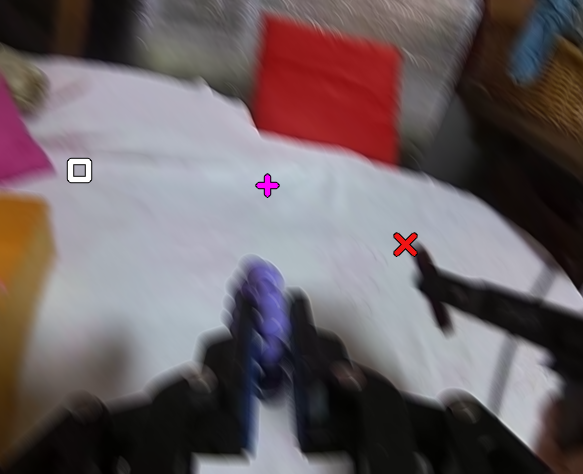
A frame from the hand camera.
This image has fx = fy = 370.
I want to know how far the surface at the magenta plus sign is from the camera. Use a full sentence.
The surface at the magenta plus sign is at a depth of 22.7 inches.
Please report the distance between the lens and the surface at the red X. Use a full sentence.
In this image, the depth of the surface at the red X is roughly 20.8 inches.
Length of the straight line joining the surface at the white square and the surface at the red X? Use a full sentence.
The straight-line distance between the surface at the white square and the surface at the red X is 19.2 inches.
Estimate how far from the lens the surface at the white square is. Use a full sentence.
From the viewpoint of this photo, the surface at the white square is 18.5 inches away.
